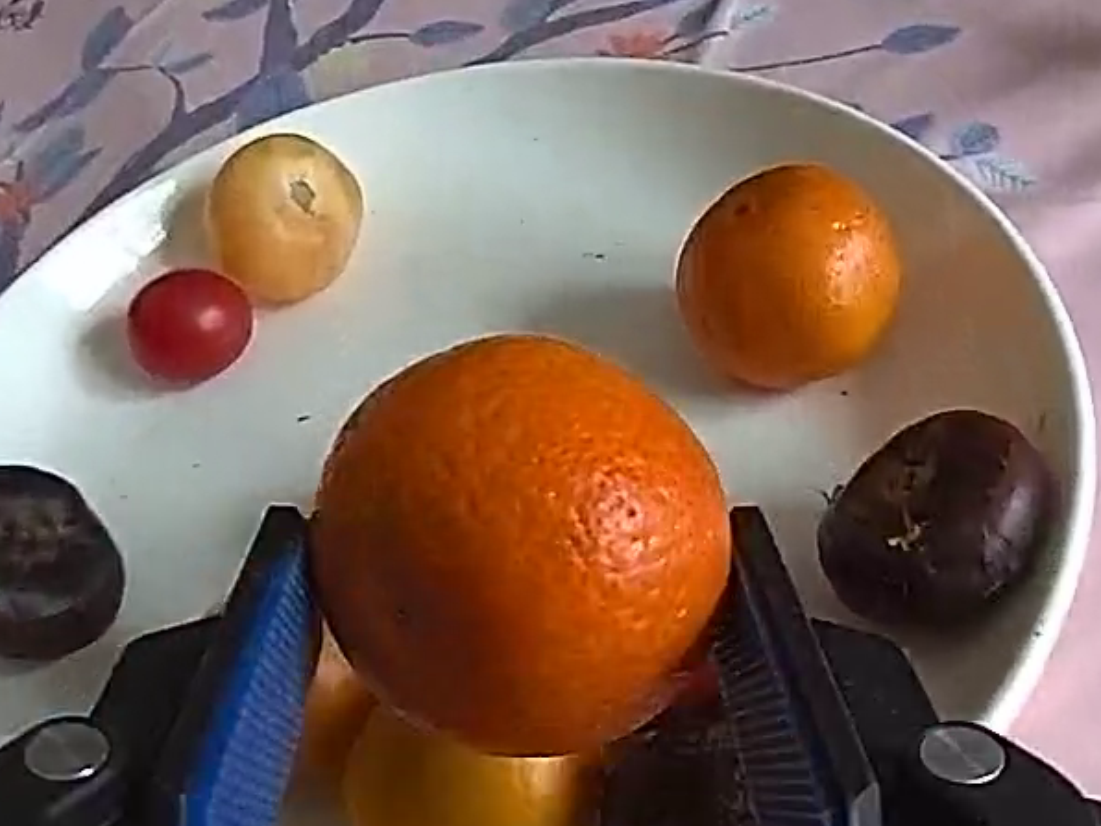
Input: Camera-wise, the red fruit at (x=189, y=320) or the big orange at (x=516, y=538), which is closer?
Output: The big orange, by the look of it.
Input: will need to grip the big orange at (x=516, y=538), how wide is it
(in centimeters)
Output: My estimate is 4.0 cm.
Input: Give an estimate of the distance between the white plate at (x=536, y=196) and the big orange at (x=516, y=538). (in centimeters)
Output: roughly 21.2 cm
